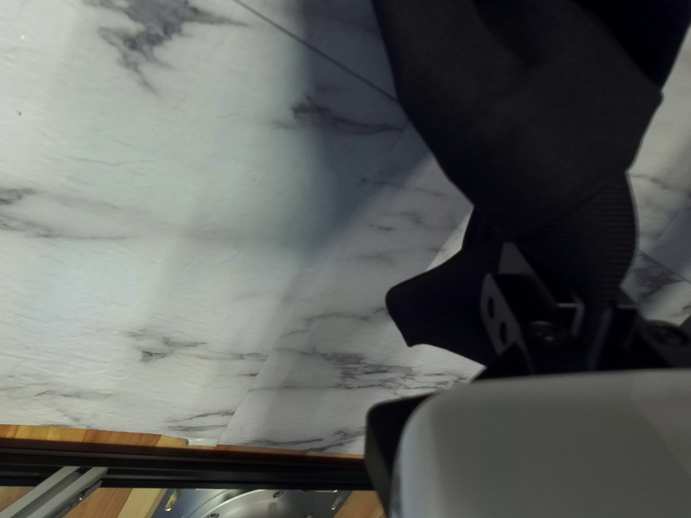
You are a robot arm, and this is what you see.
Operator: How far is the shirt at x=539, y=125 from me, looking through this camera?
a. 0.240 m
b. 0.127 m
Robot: b. 0.127 m
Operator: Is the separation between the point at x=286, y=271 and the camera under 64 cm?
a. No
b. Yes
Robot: b. Yes
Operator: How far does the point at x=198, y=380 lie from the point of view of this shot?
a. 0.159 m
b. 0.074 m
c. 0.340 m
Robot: c. 0.340 m
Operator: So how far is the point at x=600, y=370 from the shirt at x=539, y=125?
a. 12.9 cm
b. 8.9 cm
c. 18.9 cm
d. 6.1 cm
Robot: d. 6.1 cm
